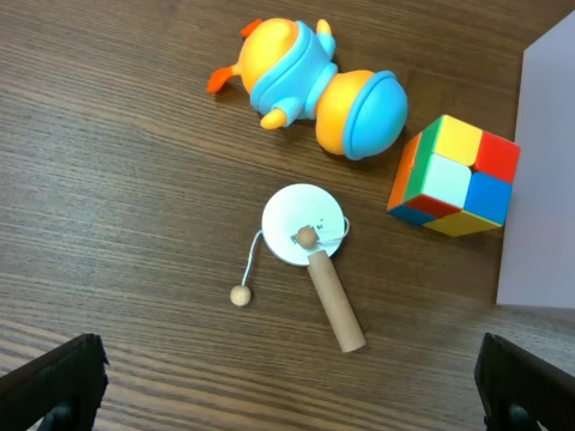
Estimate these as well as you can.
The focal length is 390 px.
Query: Tell me whether the jaws would still fall short of the colour cube once pushed 200 mm along their axis. Reply YES or NO.
Result: NO.
Query: In the direction the gripper is pointing, how far off is the wooden handle?
Result: 100 mm.
Query: Please say if the colour cube is on the left or right of the tool.
Result: Right.
